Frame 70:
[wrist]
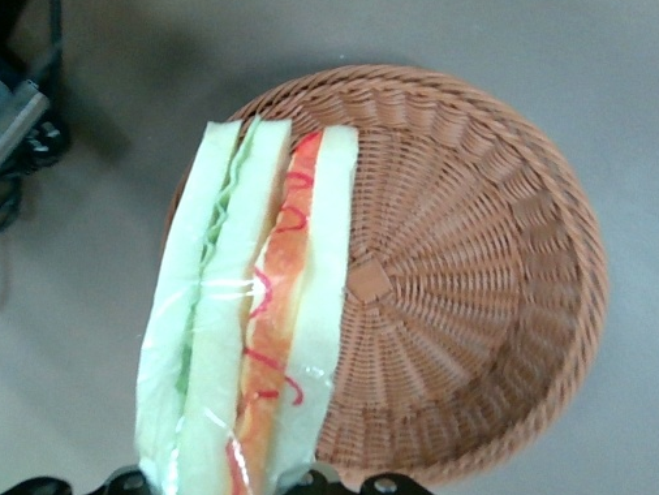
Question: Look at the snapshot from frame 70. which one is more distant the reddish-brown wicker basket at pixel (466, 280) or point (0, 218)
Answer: Point (0, 218)

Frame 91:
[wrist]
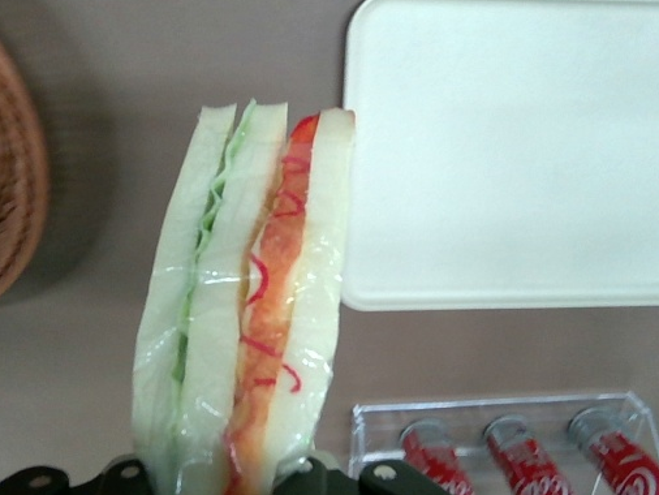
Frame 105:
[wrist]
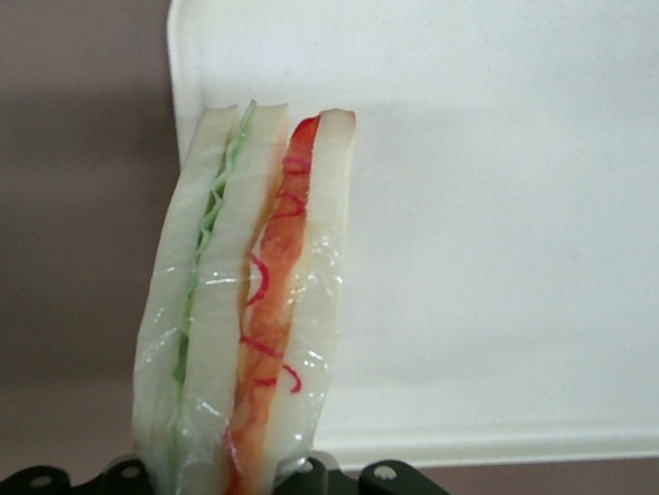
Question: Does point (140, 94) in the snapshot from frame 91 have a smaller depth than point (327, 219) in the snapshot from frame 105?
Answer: No

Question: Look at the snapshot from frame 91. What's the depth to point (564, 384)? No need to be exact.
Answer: 55 cm

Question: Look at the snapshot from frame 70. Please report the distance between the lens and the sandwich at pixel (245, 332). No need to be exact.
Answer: 11 cm

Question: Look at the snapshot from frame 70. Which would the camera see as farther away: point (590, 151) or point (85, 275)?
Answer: Point (85, 275)

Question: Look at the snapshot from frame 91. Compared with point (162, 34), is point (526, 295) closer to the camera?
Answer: No

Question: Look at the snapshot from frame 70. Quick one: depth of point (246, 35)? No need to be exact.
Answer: 36 cm

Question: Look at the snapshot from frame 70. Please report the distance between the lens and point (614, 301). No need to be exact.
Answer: 36 cm

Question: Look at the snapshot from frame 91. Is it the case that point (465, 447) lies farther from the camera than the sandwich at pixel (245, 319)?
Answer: Yes

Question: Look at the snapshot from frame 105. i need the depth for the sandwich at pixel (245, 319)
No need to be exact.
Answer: 11 cm

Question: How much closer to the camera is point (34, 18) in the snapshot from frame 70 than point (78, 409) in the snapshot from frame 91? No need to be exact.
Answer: 11 cm

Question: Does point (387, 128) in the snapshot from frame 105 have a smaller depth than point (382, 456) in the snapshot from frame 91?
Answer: Yes

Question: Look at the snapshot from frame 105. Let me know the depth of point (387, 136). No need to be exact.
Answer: 24 cm

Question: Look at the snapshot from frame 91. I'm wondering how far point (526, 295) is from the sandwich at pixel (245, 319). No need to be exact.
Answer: 44 cm

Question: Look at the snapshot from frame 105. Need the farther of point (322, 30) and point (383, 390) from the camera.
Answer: Point (383, 390)

